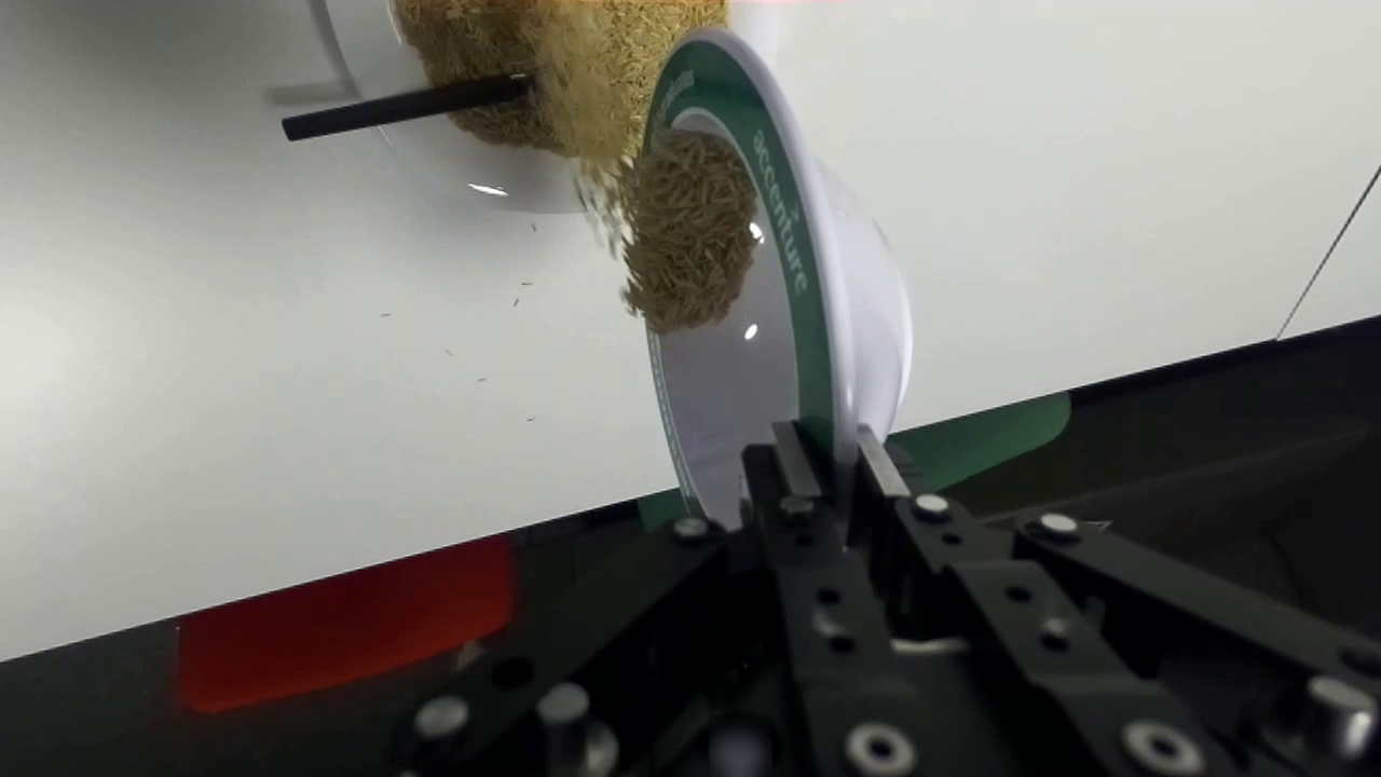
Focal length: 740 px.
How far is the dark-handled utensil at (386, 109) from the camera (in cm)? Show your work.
Actual size ≈ 12.6 cm
Edges: (282, 128), (533, 83)
Size in the image = √((533 - 282)² + (128 - 83)²) = 255 px
Depth = focal length × actual size / size in the image = 740 × 12.6 / 255 = 36.6 cm
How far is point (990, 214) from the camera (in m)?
0.539
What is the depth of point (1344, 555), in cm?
183.3
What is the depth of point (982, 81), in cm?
45.6
